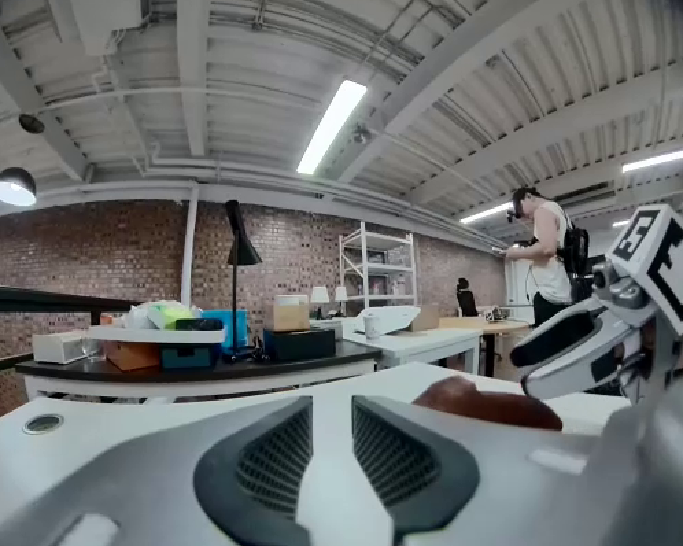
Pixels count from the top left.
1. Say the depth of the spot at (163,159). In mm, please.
approximately 1789mm
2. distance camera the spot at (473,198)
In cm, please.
approximately 388.1cm
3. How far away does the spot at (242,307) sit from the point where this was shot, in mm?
approximately 2472mm
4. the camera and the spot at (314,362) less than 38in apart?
yes
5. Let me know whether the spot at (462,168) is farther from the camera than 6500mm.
no
